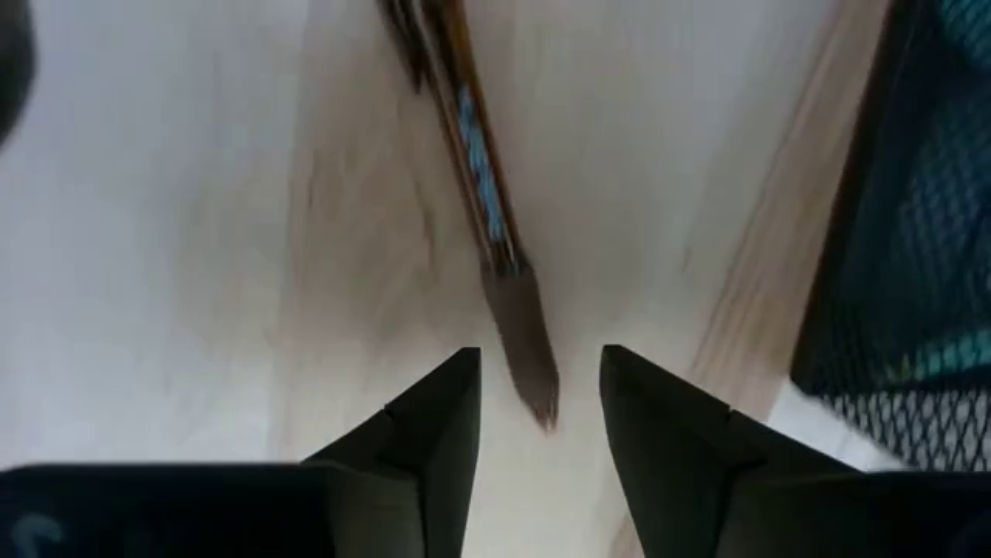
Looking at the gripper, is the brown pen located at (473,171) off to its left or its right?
left

